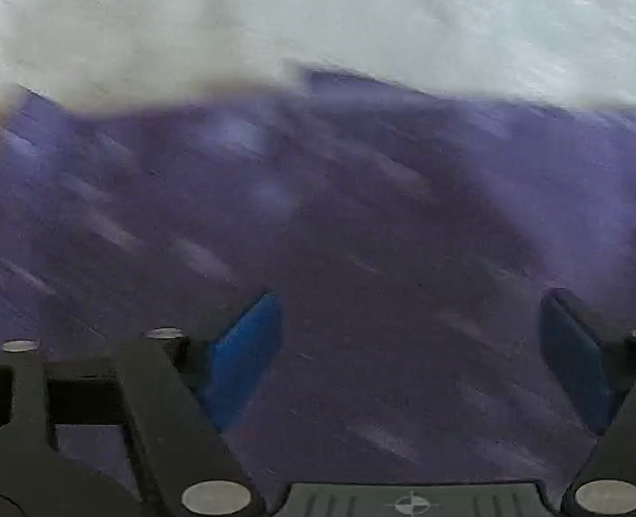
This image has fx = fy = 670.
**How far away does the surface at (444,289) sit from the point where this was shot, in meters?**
I'd say 0.229 m.

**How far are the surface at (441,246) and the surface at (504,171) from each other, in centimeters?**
Best guess: 3.8 cm.

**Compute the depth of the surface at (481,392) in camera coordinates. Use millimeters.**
The camera is 212 mm from the surface at (481,392).

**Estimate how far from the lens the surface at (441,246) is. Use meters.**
Close to 0.237 m.

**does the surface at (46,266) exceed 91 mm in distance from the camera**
yes

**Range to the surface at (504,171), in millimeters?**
242 mm from the camera.

